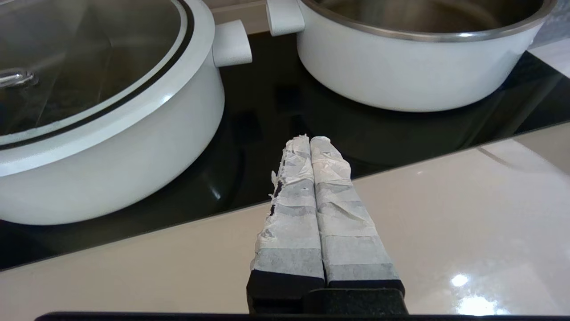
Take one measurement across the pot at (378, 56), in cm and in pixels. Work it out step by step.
True span ~ 27.7 cm
Edges: (299, 56), (521, 56)
Apparent span = 521 - 299 = 222 px
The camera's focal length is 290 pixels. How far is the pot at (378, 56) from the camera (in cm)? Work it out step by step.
Depth = focal length * true span / apparent span = 290 * 27.7 / 222 = 36.2 cm
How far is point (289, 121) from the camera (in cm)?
38.2
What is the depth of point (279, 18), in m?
0.36
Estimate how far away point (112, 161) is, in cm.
24.6
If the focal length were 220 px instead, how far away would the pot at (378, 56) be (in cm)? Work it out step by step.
Depth = focal length * true span / apparent span = 220 * 27.7 / 222 = 27.5 cm
